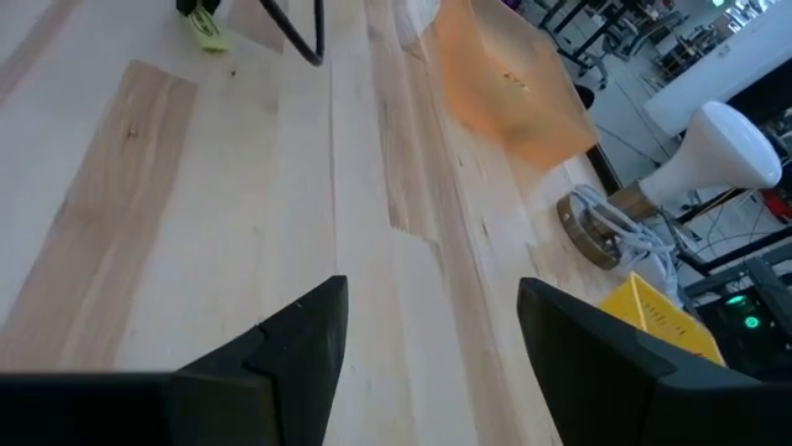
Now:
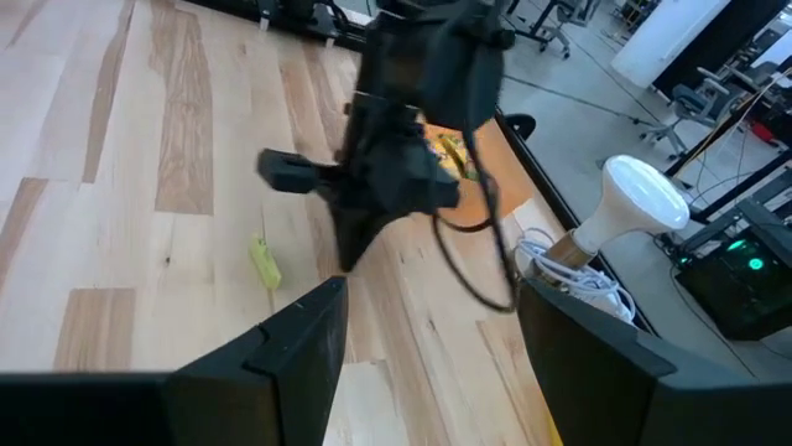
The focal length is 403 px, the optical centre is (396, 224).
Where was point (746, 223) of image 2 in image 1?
[751, 281]
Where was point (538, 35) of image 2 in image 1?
[580, 59]
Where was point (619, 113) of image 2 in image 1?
[642, 153]
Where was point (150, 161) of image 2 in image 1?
out of view
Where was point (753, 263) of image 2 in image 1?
[749, 320]
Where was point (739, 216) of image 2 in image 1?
[745, 272]
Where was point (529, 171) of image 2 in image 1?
hidden
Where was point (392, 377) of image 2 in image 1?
[444, 261]
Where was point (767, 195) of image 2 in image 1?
[778, 257]
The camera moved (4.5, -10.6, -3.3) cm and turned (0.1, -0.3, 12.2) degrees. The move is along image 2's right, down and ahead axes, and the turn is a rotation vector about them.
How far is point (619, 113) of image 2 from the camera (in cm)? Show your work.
Same point in image 1: (642, 153)
Lens distortion: small
Corrected for the turn = (642, 153) rotated by (-0.1, 0.3, -12.2) degrees = (624, 103)
Shift in y = 103 - 113 = -10 px
Pixels from centre = 103 - 224 = -121 px
Depth = (focal length * move down - pixels from centre * move ahead) / shift = (403 * (-10.6) - (-121) * (-3.3)) / (-10) = (-4271.8 - 399.3) / (-10) = -4671.1 / (-10) = 467.1 cm
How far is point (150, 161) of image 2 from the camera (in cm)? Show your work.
Same point in image 1: out of view, so can't triangulate
Depth by eye: about 36.7 cm
